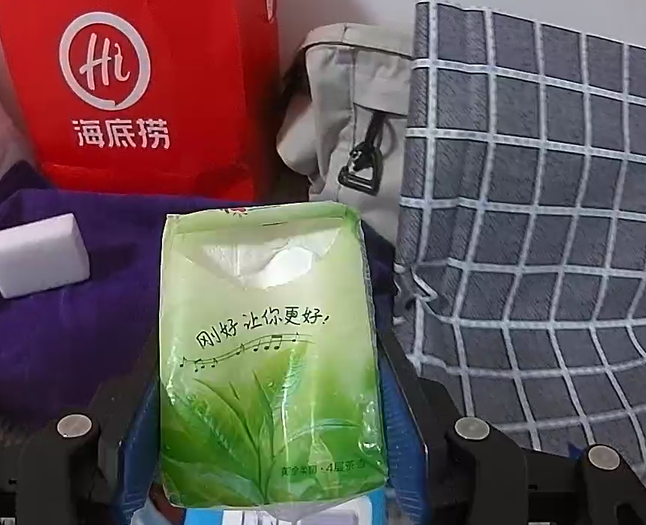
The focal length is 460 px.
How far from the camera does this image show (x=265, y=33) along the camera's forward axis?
0.34m

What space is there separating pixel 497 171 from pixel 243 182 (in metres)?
0.20

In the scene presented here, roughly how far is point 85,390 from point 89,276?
0.363ft

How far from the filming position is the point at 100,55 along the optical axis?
302 mm

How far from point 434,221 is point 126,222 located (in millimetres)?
259

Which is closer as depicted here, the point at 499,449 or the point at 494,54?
the point at 499,449

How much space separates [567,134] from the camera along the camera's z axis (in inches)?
10.62

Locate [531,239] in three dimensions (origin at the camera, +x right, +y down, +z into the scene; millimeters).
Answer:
(142, -13, 292)

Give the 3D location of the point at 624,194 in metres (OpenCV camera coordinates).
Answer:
(0.223, -0.043, 0.285)

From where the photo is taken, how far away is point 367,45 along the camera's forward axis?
30.1cm

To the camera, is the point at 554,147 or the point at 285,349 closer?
the point at 285,349

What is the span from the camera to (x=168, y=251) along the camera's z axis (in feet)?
0.39

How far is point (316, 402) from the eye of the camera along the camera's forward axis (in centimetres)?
10.0

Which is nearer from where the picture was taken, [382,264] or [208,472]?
[208,472]

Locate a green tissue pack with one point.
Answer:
(270, 363)

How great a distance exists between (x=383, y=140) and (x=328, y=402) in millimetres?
268

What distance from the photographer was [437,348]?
0.28 m

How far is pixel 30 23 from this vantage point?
28.4cm
